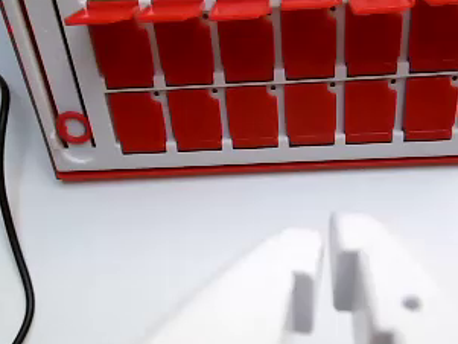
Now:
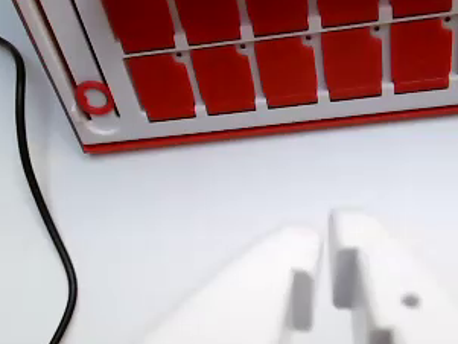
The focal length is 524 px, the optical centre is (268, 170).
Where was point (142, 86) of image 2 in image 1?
[119, 119]
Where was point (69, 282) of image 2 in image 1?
[27, 302]
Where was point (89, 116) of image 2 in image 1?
[66, 144]
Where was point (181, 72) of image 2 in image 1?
[157, 109]
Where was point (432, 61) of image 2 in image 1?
[379, 117]
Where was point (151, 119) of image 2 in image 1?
[124, 151]
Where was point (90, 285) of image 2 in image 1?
[48, 306]
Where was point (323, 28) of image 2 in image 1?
[286, 80]
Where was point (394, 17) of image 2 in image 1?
[348, 75]
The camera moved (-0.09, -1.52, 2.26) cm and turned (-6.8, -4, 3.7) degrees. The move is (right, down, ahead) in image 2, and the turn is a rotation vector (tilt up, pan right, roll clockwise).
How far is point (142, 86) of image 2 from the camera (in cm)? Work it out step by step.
In image 1: (119, 119)
Lens distortion: small
With the camera's turn undone = (119, 119) rotated by (6.8, 4, -3.7) degrees = (151, 65)
Disparity in y = 65 - 86 = -21 px
Pixels from centre = 65 - 170 = -105 px
Depth = (focal length * move down - pixels from centre * move ahead) / disparity = (524 * (-1.52) - (-105) * 2.26) / (-21) = (-796.48 - (-237.3)) / (-21) = -559.18 / (-21) = 26.6 cm
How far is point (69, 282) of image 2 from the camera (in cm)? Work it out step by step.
In image 1: (27, 302)
Lens distortion: small
With the camera's turn undone = (27, 302) rotated by (6.8, 4, -3.7) degrees = (82, 248)
Disparity in y = 248 - 282 = -34 px
Pixels from centre = 248 - 170 = 78 px
Depth = (focal length * move down - pixels from centre * move ahead) / disparity = (524 * (-1.52) - 78 * 2.26) / (-34) = (-796.48 - 176.28) / (-34) = -972.76 / (-34) = 28.6 cm
